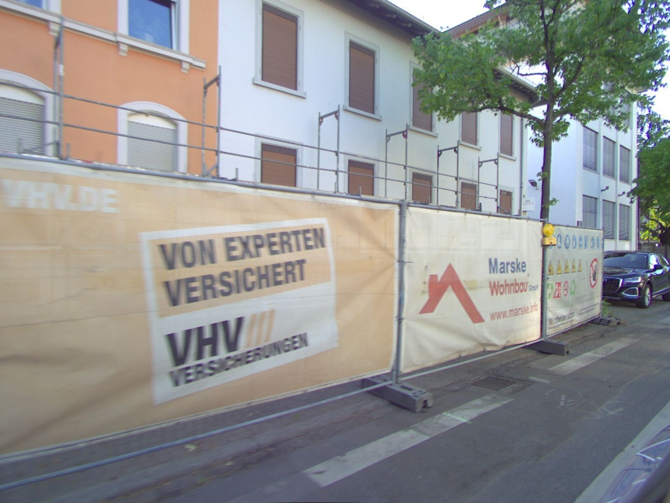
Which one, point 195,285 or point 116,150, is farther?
point 116,150

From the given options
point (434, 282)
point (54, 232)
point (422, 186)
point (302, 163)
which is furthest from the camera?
point (422, 186)

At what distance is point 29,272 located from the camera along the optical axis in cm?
225

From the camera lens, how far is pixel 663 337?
7.56 m

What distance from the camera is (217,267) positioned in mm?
2919

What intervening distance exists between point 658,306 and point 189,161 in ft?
40.8

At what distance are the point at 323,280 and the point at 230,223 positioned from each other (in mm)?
980

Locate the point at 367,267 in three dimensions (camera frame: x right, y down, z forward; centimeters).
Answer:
(31, 14, 398)

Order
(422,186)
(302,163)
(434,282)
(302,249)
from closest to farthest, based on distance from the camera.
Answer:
(302,249), (434,282), (302,163), (422,186)

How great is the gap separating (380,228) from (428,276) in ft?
3.04

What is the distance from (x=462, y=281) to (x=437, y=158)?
1001 centimetres

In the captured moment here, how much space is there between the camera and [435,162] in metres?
14.2

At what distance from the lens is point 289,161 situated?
891 cm

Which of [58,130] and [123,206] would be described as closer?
[123,206]

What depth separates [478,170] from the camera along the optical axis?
52.3 ft

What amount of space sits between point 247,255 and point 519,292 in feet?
14.3

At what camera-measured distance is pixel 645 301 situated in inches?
456

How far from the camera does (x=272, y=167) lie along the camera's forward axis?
32.7 ft

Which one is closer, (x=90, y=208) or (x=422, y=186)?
(x=90, y=208)

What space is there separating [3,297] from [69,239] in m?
0.44

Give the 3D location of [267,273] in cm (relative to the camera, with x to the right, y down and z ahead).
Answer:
(-52, 16, 317)

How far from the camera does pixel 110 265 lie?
2.50m

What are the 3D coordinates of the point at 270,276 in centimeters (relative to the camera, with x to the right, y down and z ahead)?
(-50, 18, 321)
